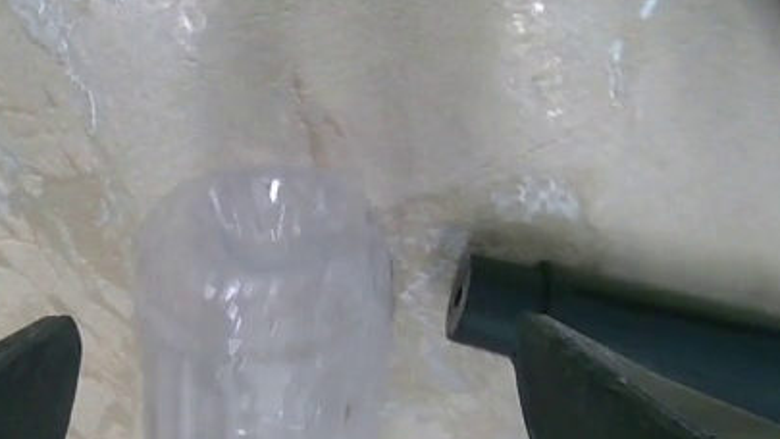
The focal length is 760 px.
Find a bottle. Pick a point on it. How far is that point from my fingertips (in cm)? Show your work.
Where the fingertips would meet: at (293, 332), depth ≈ 14.9 cm
Bottle: at (266, 266), depth ≈ 22.4 cm
Ahead = object depth − fingertip depth = 22.4 − 14.9 = 7.5 cm
Right of the fingertips ≈ -0.8 cm
Down from the fingertips ≈ -1.0 cm
Straight-line distance = √(ahead² + right² + down²) = √(7.5² + (-0.8)² + (-1.0)²) = 7.6 cm
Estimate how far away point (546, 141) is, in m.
0.199
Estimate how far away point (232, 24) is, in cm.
19.0
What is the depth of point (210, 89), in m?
0.199
